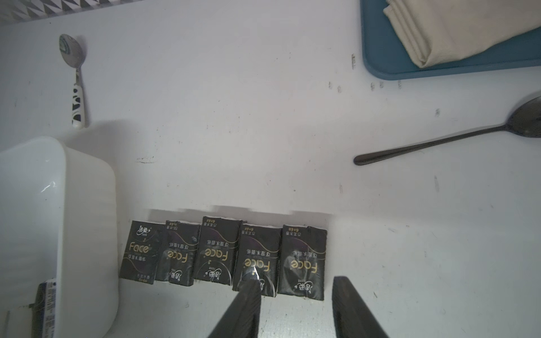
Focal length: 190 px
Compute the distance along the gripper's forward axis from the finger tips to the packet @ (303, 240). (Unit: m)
Something like 0.076 meters.
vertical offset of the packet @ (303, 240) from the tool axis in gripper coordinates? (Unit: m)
The TCP, moving up or down in the gripper's own frame to center on the packet @ (303, 240), needs to go 0.047 meters down.
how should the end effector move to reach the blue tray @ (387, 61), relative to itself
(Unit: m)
0.118 meters right, 0.099 meters up and 0.187 meters forward in the gripper frame.
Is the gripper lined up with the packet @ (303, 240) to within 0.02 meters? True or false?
False.
